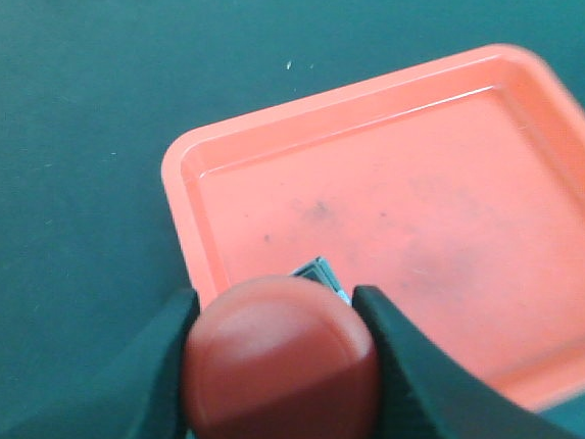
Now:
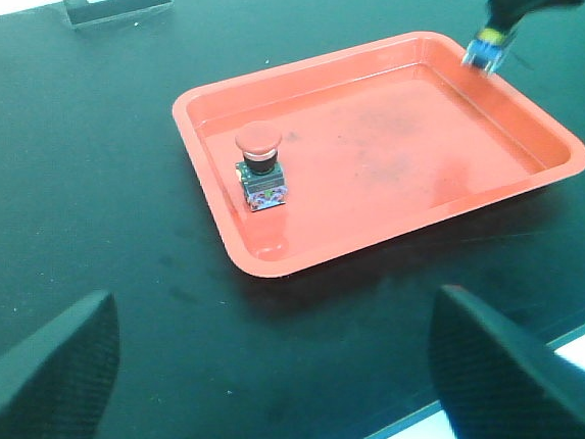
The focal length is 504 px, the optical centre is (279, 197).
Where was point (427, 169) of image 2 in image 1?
[497, 285]
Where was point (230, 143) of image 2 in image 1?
[237, 214]
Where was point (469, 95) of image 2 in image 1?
[559, 155]
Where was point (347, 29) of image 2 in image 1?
[398, 12]
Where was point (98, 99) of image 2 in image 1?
[63, 117]
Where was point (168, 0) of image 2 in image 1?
out of view
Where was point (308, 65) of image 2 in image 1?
[347, 98]
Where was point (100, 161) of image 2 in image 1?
[66, 232]
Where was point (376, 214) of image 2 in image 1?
hidden
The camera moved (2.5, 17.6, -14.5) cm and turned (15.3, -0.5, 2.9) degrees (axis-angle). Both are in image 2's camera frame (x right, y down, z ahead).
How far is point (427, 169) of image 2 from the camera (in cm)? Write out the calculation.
Match in image 1: (497, 285)
Lens distortion: small
With the camera's turn undone = (497, 285) rotated by (-15.3, 0.5, -2.9) degrees = (529, 422)
Parallax in y = 422 - 169 = 253 px
Pixels from centre = 422 - 197 = 225 px
Depth = (focal length * move down - pixels from centre * move ahead) / parallax = (504 * 17.6 - 225 * (-14.5)) / 253 = (8870.4 - (-3262.5)) / 253 = 12132.9 / 253 = 48.0 cm
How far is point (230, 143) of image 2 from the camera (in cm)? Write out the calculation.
Match in image 1: (237, 214)
Lens distortion: small
With the camera's turn undone = (237, 214) rotated by (-15.3, 0.5, -2.9) degrees = (244, 355)
Parallax in y = 355 - 143 = 212 px
Pixels from centre = 355 - 197 = 158 px
Depth = (focal length * move down - pixels from centre * move ahead) / parallax = (504 * 17.6 - 158 * (-14.5)) / 212 = (8870.4 - (-2291)) / 212 = 11161.4 / 212 = 52.6 cm
